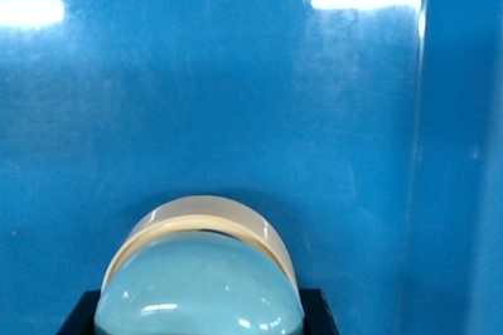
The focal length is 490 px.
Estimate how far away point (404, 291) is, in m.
0.163
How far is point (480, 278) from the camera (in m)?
0.134
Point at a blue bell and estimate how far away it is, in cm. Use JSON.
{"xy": [201, 326], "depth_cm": 11.6}
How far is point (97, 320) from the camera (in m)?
0.127
